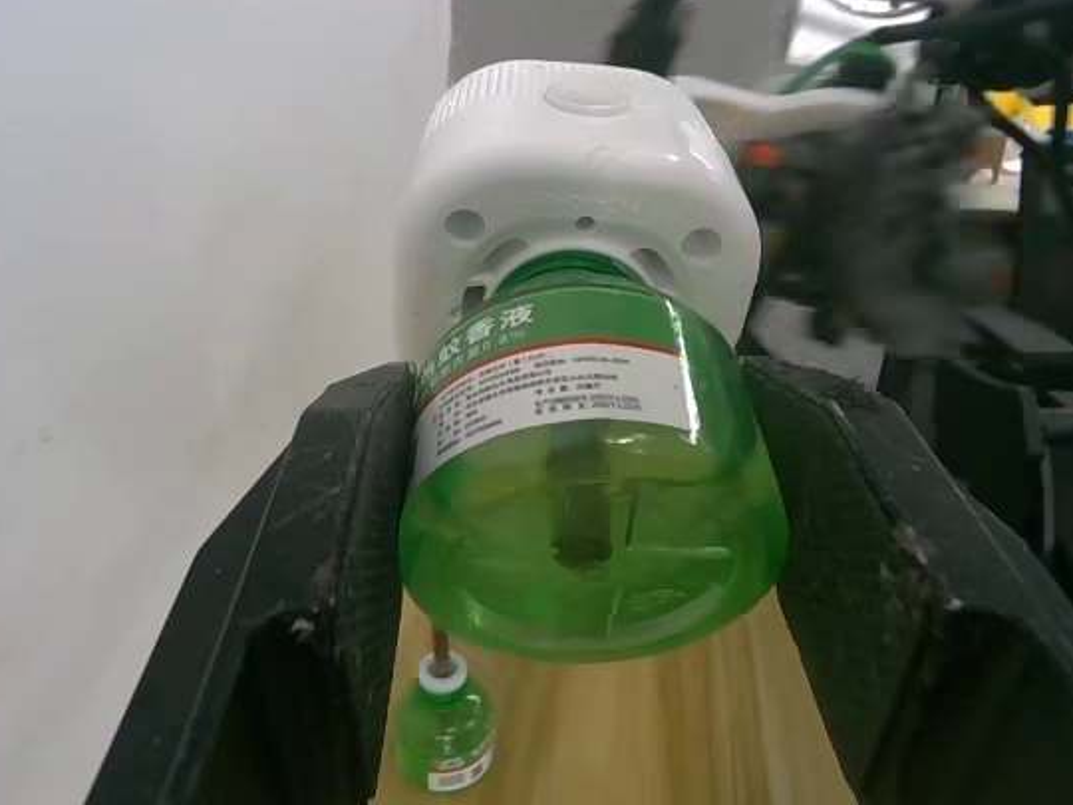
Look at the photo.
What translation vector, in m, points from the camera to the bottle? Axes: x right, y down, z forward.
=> (0.008, 0.019, 0.077)
